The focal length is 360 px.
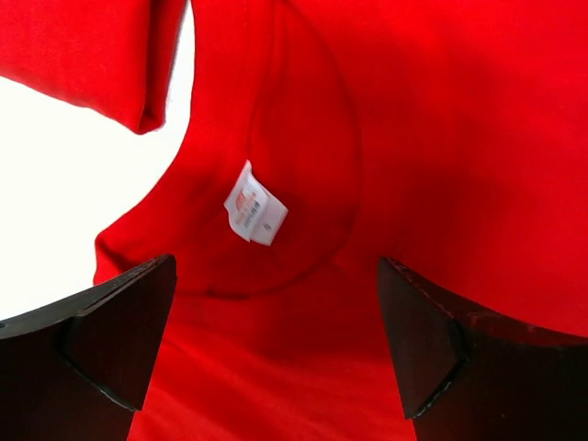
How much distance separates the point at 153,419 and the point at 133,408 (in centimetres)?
12.8

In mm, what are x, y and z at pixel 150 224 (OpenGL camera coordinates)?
(-65, 0, -172)

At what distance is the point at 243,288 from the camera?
17.1cm

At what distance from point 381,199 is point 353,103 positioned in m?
0.04

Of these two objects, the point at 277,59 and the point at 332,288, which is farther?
the point at 332,288

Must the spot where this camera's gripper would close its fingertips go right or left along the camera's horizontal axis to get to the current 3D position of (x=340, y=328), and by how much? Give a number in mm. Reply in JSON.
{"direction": "right", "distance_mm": 30}

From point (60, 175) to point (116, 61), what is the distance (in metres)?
0.08

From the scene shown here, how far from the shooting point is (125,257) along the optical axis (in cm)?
18.2

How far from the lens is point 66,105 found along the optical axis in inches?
6.38

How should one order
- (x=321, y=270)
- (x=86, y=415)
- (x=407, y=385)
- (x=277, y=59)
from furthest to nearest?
(x=321, y=270) > (x=277, y=59) > (x=407, y=385) > (x=86, y=415)

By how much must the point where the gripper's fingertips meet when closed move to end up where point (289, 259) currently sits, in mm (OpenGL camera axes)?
(7, 1, -11)

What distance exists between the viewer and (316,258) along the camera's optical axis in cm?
15.7

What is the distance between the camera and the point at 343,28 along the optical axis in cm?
12.5

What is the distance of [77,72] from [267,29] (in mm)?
73

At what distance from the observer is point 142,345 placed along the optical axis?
119 millimetres

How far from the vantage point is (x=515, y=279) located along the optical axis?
0.453ft

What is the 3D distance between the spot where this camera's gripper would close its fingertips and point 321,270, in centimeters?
2.2

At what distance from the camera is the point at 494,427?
0.225ft

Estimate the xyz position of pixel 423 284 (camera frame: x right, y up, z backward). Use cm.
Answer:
(4.1, -1.8, -10.9)

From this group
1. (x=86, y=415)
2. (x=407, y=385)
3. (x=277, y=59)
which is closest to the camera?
(x=86, y=415)

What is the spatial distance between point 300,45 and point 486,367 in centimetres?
11.7

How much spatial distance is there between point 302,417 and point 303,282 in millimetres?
79

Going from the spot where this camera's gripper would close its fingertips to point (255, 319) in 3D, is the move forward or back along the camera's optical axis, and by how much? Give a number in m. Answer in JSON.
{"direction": "forward", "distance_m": 0.026}

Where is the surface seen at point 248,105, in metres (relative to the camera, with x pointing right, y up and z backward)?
(-0.015, 0.047, -0.144)

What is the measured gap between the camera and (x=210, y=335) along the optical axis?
0.618 ft

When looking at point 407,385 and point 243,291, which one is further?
point 243,291
